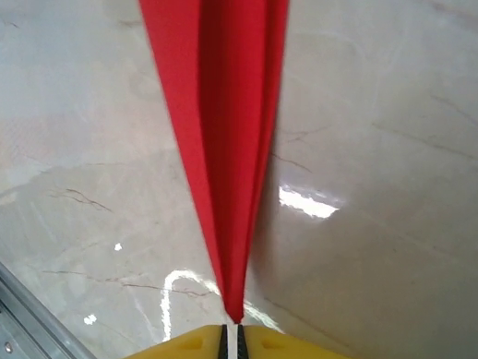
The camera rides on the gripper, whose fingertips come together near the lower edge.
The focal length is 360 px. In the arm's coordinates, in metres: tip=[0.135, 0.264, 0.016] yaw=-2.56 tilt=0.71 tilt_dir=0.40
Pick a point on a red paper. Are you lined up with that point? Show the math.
Red paper: pixel (215, 33)
Spot straight below the gripper: (255, 323)
Offset right in the picture ≈ -0.008 m
Offset up in the picture ≈ 0.073 m
Picture right, in the arm's axes = (cos(yaw), sin(yaw)) = (cos(-2.56), sin(-2.56)) = (-0.836, -0.549)
Picture up, in the arm's axes = (-sin(yaw), cos(yaw)) = (0.549, -0.836)
Move = offset right × picture right + offset up × picture up = -0.008 × (-0.836, -0.549) + 0.073 × (0.549, -0.836) = (0.047, -0.057) m
New position = tip + move = (0.135, 0.264) + (0.047, -0.057) = (0.182, 0.207) m
Distance to move = √(0.047² + (-0.057)²) = 0.074 m
Lined up (within 0.02 m)? 0.074 ≥ 0.02, so no
